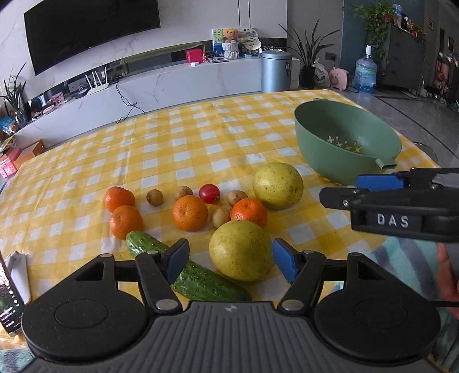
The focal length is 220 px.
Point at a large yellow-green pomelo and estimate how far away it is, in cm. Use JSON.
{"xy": [239, 246], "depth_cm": 19.3}
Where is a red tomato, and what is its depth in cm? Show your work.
Location: (209, 192)
Opposite edges: (198, 193), (220, 193)
Span in pixels = 220 - 198 = 22 px
Real span ≈ 3.0 cm
Depth = focal length · real span / span in pixels = 220 · 3.0 / 22 = 30.0 cm
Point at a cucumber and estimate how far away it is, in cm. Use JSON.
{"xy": [196, 283], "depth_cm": 18.8}
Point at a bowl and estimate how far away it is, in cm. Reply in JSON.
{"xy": [343, 141], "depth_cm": 40.1}
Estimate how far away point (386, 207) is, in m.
0.095
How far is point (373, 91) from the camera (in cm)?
200.9
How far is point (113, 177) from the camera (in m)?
0.366
